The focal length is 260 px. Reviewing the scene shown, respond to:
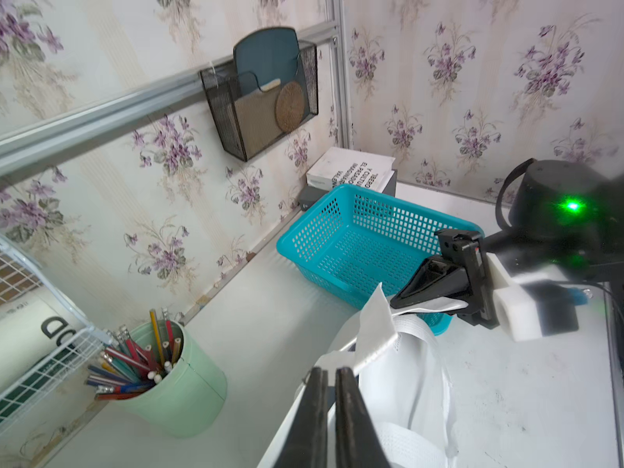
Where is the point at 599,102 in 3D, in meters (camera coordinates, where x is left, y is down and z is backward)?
(-0.632, -0.270, -0.523)

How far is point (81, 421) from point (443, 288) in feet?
2.087

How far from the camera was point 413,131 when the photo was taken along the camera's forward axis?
0.805 m

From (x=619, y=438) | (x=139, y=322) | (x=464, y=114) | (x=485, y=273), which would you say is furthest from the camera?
(x=464, y=114)

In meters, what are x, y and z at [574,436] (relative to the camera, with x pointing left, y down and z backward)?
(-0.367, 0.265, -0.341)

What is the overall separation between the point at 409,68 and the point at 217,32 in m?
0.498

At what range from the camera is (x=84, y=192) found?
432 mm

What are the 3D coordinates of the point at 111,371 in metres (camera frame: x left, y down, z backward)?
(0.253, 0.165, -0.360)

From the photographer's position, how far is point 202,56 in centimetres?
51.3

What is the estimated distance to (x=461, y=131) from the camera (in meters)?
0.723

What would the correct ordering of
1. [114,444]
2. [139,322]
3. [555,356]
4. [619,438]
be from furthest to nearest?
[139,322] → [114,444] → [555,356] → [619,438]

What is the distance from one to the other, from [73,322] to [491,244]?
1.525 ft

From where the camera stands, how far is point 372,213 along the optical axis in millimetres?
647

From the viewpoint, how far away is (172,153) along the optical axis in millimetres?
519

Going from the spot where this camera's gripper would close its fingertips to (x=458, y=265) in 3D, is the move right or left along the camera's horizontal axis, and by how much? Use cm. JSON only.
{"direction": "right", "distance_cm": 14.9}

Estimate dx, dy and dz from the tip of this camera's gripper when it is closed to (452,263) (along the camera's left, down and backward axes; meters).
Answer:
(-0.151, -0.019, -0.187)

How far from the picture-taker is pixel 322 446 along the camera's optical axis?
65mm

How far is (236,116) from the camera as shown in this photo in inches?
18.64

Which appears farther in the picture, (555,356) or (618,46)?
(618,46)

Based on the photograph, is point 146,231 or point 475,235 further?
point 146,231

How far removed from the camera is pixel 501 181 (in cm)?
73.1

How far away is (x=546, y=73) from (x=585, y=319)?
50.0 centimetres

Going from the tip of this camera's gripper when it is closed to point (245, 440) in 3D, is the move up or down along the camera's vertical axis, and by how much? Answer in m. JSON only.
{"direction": "down", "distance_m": 0.245}

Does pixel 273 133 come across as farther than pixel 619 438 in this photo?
Yes

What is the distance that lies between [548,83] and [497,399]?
2.106 feet

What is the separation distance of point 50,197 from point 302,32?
2.038 ft

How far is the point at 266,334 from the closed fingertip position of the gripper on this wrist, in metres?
0.467
